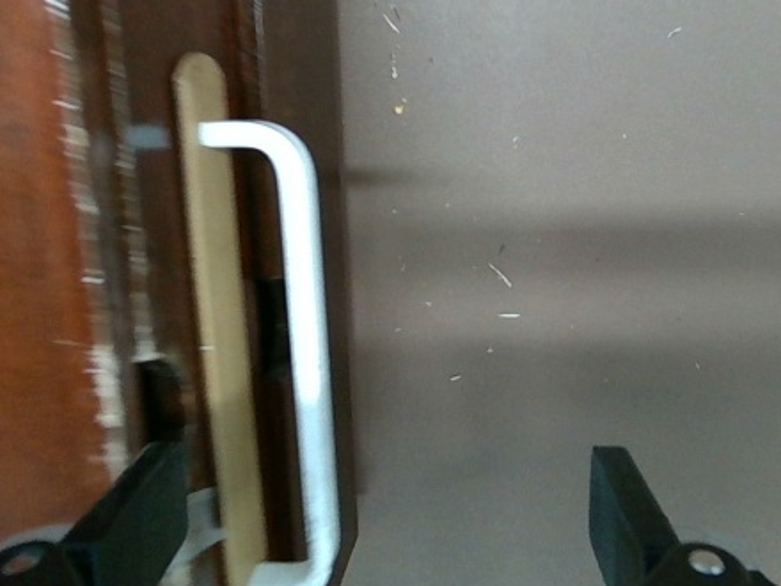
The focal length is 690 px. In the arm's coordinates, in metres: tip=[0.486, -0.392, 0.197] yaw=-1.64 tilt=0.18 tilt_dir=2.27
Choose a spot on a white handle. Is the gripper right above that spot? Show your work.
White handle: at (277, 583)
Spot straight below the gripper: (462, 240)
Gap right in the image ≈ -0.049 m
Gap up in the image ≈ -0.077 m
Image right, in the arm's axes = (cos(yaw), sin(yaw)) = (cos(-1.64), sin(-1.64)) = (-0.069, -0.998)
Image up, in the arm's axes = (-sin(yaw), cos(yaw)) = (0.998, -0.069)
Move = gap right × image right + gap up × image up = -0.049 × (-0.069, -0.998) + (-0.077) × (0.998, -0.069) = (-0.073, 0.054) m
Target = tip + move = (0.486, -0.392) + (-0.073, 0.054) = (0.413, -0.338) m
Distance to move = √((-0.073)² + 0.054²) = 0.091 m
Lined up (within 0.02 m)? 0.091 ≥ 0.02, so no
